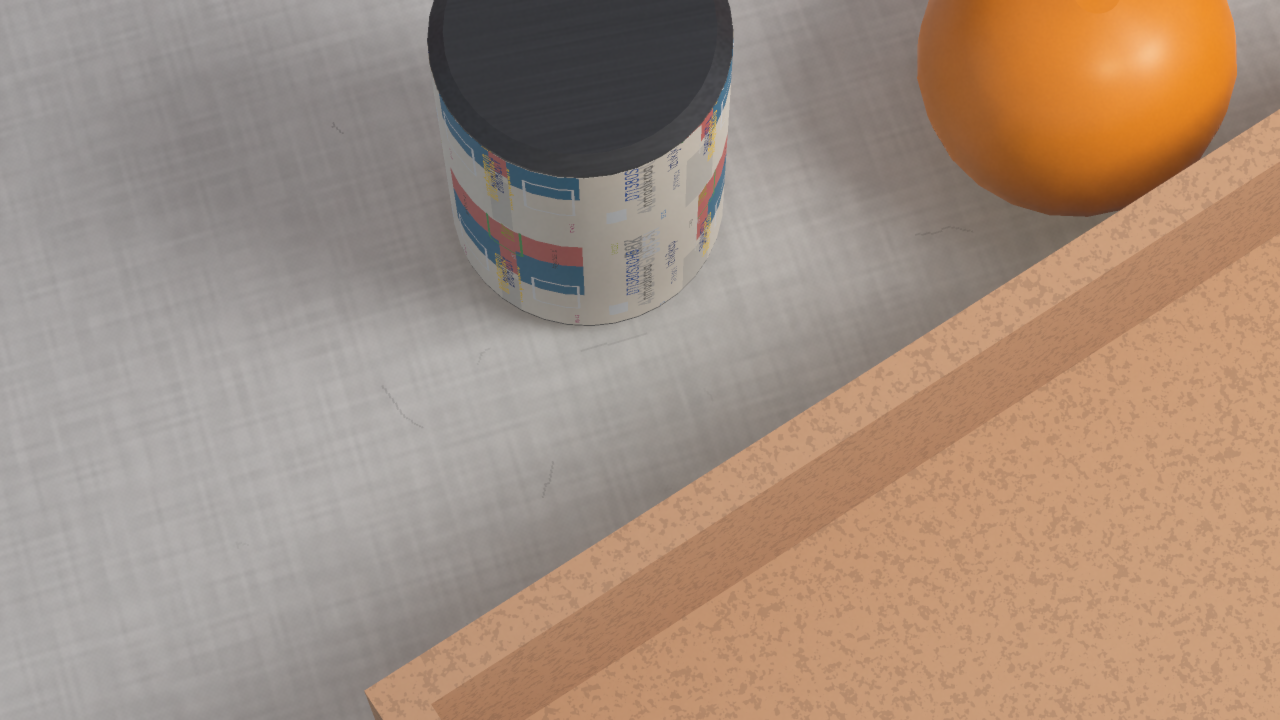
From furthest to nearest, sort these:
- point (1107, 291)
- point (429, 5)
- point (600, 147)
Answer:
1. point (429, 5)
2. point (1107, 291)
3. point (600, 147)

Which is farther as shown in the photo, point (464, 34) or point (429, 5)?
point (429, 5)

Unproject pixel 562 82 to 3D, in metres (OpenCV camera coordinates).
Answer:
(-0.018, -0.066, 0.709)

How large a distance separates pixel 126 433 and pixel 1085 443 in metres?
0.256

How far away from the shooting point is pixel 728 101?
735mm

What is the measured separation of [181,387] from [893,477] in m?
0.192

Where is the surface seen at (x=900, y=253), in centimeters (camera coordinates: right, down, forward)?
(7.1, -2.9, 81.2)

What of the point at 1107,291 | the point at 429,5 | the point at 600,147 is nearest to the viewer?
the point at 600,147

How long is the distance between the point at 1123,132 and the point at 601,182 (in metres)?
0.141

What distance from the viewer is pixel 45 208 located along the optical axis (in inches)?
32.16

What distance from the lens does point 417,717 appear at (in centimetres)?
69.2

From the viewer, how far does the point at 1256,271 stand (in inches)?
31.77

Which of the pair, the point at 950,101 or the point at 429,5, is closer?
the point at 950,101

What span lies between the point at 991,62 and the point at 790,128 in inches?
3.28

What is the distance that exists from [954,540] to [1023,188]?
0.094 m

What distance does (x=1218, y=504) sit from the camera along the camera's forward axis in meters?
0.785

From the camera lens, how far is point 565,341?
804 millimetres

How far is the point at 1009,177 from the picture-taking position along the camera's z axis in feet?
2.532

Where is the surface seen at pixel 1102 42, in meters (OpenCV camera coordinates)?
(0.117, -0.080, 0.750)

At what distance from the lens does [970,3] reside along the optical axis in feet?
2.507

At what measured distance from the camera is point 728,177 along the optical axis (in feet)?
2.689

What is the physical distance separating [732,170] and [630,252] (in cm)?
7.5
